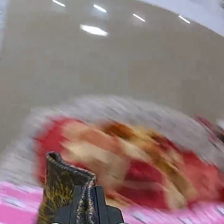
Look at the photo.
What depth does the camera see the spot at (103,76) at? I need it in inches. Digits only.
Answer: 50.5
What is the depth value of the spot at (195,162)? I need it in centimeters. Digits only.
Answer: 105.9
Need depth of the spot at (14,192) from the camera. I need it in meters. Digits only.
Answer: 0.461
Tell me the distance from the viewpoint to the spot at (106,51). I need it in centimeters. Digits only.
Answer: 126.2
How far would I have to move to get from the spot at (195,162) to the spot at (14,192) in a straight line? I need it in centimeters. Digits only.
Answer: 101.6
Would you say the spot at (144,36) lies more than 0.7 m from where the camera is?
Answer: yes
